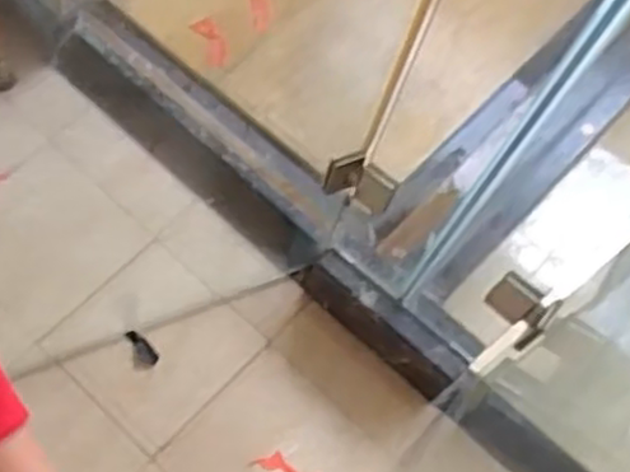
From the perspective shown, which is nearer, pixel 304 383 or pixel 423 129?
pixel 304 383

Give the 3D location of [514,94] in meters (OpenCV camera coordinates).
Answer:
(0.346, -0.249, 1.622)

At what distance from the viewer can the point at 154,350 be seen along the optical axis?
1365 millimetres

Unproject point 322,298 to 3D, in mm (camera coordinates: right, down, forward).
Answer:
(9, 101, 1398)

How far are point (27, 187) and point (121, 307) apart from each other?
0.261 metres

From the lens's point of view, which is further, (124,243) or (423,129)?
(423,129)

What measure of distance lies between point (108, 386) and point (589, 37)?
86.3 cm

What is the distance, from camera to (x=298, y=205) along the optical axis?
1428 millimetres

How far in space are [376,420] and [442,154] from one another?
1.613 feet

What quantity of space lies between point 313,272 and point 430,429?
309 millimetres

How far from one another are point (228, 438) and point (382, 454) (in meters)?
0.243

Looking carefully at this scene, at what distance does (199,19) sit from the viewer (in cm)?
148.4

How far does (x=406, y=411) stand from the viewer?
1404mm

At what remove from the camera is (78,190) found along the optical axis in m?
1.394

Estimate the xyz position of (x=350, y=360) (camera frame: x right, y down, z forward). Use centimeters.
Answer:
(5.4, 20.3, 141.0)

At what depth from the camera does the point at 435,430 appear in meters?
1.404

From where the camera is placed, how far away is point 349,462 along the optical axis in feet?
4.458

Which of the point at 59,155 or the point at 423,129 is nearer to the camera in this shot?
the point at 59,155

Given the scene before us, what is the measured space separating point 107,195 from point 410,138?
55.7 centimetres

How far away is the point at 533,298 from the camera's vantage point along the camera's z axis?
115.1cm

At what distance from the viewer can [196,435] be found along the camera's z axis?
1.342 metres
